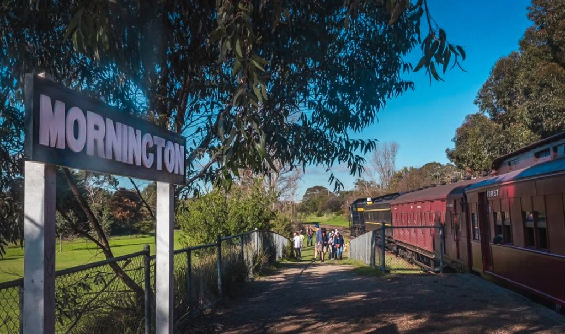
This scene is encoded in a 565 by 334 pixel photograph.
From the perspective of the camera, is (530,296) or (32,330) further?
(530,296)

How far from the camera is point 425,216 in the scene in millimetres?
20797

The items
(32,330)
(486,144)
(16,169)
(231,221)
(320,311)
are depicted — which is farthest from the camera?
(486,144)

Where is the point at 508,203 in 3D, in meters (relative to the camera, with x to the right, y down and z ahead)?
(4.93, 0.80, 11.19)

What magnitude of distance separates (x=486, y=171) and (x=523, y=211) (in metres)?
6.22

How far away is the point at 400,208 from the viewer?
26.4 metres

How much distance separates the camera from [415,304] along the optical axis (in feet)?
31.2

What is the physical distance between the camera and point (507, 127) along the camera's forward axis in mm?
26547

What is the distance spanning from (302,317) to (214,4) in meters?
5.28

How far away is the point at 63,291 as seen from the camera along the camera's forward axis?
16.5 ft

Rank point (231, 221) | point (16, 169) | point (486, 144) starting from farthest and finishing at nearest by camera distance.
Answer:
1. point (486, 144)
2. point (231, 221)
3. point (16, 169)

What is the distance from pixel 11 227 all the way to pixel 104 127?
12.2 feet

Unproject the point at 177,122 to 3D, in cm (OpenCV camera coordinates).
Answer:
(-174, -74, 855)

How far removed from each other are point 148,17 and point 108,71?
3.90 feet

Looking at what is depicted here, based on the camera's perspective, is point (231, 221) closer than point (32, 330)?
No

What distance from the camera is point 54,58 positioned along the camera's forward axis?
7.22 meters

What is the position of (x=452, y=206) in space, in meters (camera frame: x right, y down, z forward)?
(5.43, 1.26, 16.39)

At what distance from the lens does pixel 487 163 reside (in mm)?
26578

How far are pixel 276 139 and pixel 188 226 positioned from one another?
11.1 m

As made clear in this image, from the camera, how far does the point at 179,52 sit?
8.04 meters

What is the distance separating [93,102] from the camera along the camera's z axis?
4.02 m

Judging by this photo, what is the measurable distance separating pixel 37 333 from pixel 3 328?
8.03 metres

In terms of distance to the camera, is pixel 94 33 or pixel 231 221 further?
pixel 231 221
